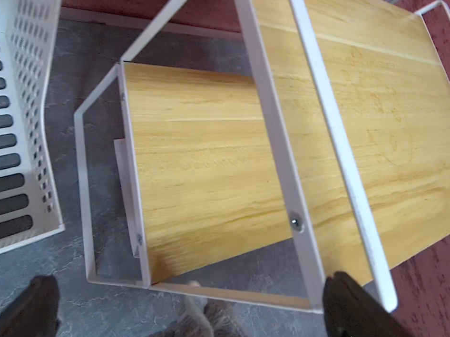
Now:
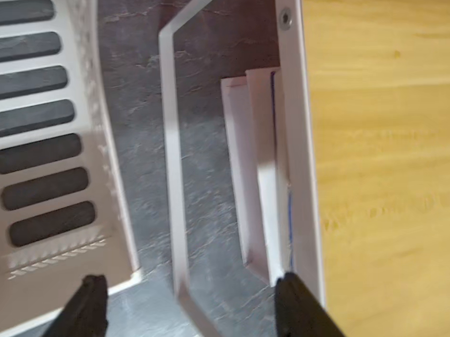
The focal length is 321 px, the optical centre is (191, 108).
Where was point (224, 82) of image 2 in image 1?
[115, 141]
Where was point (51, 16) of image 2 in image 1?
[7, 106]
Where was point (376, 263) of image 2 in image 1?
[164, 187]
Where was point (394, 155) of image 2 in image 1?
[170, 147]
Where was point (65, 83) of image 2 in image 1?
[15, 143]
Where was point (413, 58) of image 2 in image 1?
[177, 110]
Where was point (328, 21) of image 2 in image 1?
[138, 97]
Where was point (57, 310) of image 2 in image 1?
[18, 244]
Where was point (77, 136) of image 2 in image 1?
[21, 175]
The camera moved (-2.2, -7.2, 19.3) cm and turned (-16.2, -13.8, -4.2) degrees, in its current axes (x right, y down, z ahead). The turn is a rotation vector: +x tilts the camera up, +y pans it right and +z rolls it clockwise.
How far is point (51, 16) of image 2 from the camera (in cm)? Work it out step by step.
Match in image 1: (7, 106)
Lens distortion: small, but non-square pixels can throw off triangulation
Estimated depth ≈ 23.7 cm
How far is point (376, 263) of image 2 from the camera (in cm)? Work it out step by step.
Match in image 1: (164, 187)
Lens distortion: small, but non-square pixels can throw off triangulation
Estimated depth ≈ 12.2 cm
